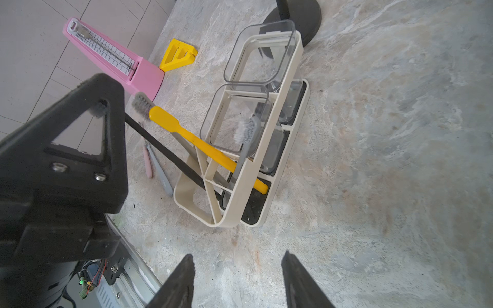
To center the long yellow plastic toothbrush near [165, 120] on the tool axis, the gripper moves 2.5 in left and 2.1 in up.
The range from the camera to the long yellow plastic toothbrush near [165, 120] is 5.8 in.
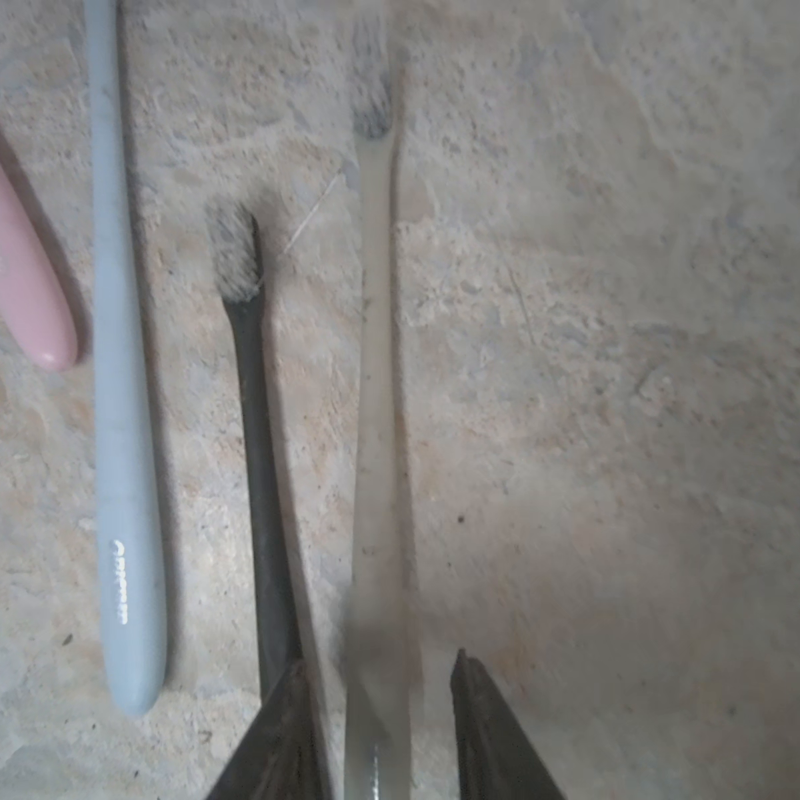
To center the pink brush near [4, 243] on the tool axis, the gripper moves 3.8 in left and 3.0 in up.
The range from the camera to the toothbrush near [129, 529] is 4.4 in.
